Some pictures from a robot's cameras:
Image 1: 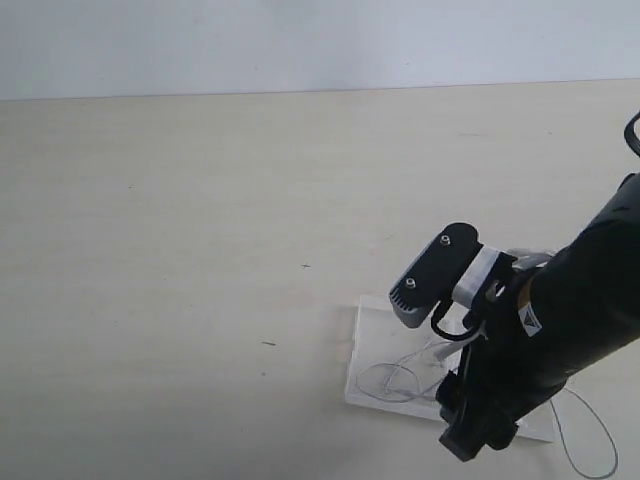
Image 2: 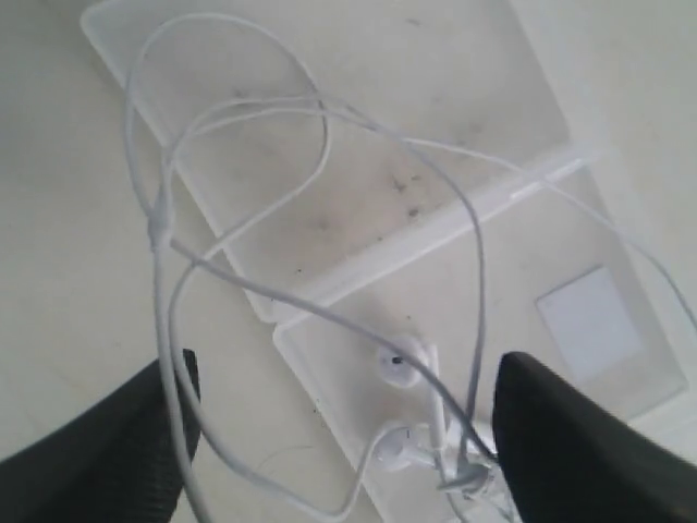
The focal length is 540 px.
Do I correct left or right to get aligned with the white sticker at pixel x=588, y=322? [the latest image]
Right.
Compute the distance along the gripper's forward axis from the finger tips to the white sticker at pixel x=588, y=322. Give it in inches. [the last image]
2.1 inches.
